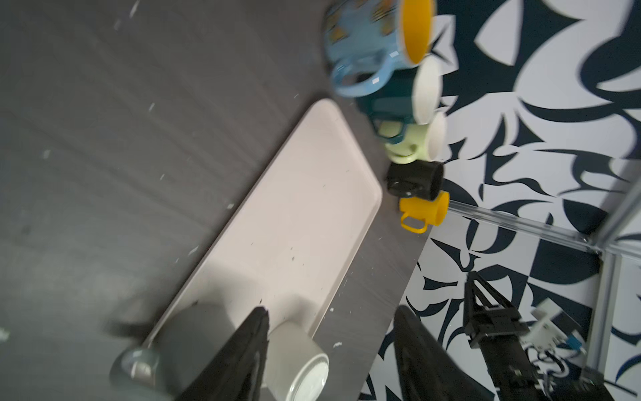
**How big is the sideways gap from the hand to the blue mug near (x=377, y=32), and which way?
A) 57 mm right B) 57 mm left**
A)

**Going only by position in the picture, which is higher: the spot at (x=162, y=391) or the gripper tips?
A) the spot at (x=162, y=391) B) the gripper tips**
B)

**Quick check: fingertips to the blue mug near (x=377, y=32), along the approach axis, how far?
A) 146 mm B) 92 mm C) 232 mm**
C)

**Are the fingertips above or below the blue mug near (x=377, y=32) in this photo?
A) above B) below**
B)

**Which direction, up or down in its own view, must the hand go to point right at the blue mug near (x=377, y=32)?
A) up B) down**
A)

